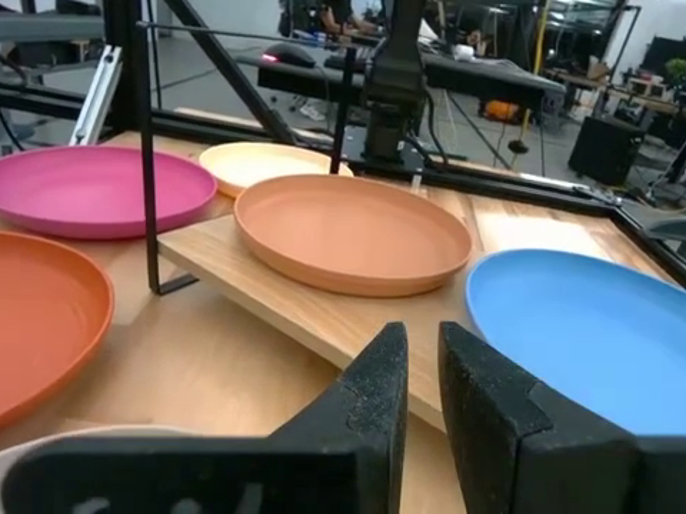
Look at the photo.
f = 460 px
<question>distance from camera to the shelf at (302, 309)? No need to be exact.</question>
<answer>~0.29 m</answer>
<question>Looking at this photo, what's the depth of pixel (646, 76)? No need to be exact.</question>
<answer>~3.69 m</answer>
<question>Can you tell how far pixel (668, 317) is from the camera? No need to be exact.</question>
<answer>~0.31 m</answer>
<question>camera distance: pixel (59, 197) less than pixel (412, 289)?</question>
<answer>No</answer>
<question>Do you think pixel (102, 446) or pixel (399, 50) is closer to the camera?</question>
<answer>Pixel (102, 446)</answer>
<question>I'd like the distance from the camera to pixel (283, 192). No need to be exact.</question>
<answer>~0.42 m</answer>
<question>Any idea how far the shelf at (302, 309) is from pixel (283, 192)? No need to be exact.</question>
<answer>~0.17 m</answer>
